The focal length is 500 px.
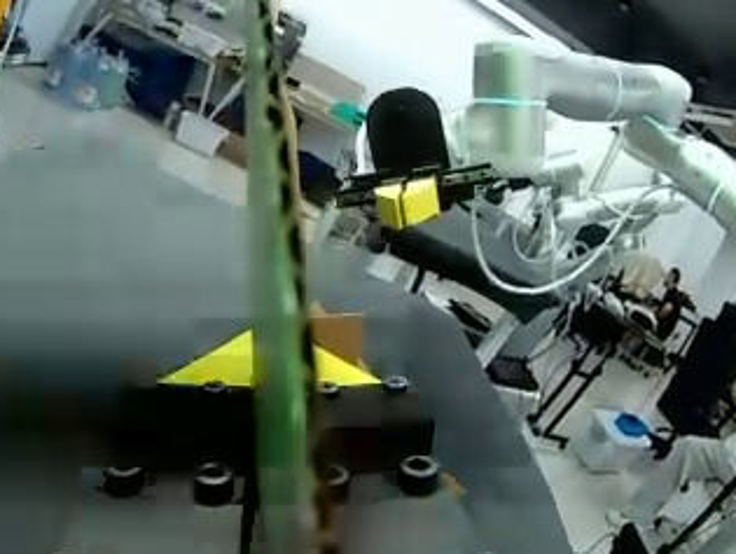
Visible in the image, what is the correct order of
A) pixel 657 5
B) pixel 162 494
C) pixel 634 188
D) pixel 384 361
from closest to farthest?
pixel 162 494 → pixel 384 361 → pixel 634 188 → pixel 657 5

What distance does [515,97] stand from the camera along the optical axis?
0.562 m

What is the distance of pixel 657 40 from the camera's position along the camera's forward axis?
14.773 feet

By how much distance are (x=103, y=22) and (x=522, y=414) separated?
176.40 inches

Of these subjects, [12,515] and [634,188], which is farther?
[634,188]

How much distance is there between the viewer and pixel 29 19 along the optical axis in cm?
277.6

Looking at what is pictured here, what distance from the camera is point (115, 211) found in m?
0.500

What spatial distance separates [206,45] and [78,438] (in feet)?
14.427

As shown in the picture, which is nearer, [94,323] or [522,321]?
[94,323]

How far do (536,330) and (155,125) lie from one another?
343.3cm

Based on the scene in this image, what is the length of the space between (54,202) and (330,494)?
1.616 ft

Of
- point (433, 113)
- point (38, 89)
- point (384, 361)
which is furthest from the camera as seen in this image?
point (38, 89)

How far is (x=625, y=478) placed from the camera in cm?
242.0

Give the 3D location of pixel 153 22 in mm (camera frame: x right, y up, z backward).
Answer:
(-1903, 2249, -3684)

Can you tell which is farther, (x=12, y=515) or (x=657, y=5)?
(x=657, y=5)

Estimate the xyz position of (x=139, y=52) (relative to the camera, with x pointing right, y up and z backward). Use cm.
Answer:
(-203.7, 197.1, -374.0)

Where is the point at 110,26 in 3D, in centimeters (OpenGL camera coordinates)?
(-232.9, 223.2, -363.6)

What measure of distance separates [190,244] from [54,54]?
357.7 centimetres

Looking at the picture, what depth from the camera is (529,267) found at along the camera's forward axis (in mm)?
1805

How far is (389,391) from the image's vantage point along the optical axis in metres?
0.094

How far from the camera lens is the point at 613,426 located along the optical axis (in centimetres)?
235.3

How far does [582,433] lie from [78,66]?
410.3 centimetres

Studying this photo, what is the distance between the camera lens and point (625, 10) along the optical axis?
4.299 metres
